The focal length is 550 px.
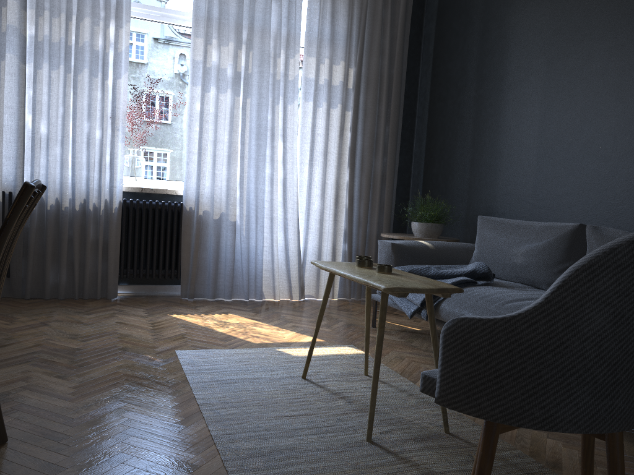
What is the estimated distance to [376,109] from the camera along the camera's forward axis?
4.62 m

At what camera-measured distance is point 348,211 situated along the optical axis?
4.63 metres

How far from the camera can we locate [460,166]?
4359 millimetres

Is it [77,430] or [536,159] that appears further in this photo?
[536,159]

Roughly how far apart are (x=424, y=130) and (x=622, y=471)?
156 inches

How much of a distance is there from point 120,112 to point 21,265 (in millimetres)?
1268

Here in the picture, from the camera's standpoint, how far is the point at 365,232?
4.70 m

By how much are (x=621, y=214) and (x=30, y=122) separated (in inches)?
148

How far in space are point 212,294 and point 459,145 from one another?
7.49 feet

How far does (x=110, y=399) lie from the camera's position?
2.11 m

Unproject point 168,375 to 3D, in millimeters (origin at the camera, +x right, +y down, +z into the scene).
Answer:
(-659, 574, 2430)

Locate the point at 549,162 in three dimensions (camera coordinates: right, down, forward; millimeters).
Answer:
(1478, -530, 3489)

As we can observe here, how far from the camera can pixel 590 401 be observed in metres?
1.15

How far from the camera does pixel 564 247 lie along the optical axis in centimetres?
292

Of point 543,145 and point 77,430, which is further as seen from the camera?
point 543,145

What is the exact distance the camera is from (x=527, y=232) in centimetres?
317

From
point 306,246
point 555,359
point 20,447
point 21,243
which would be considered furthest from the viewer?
point 306,246

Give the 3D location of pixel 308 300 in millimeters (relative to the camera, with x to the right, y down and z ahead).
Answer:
(-69, 449, 4555)

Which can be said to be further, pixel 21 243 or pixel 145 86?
pixel 145 86

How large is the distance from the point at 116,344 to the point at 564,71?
308 cm

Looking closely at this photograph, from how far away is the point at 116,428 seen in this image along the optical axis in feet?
6.08

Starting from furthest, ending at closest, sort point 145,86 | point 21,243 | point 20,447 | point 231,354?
point 145,86, point 21,243, point 231,354, point 20,447

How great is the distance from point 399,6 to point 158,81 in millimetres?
2111
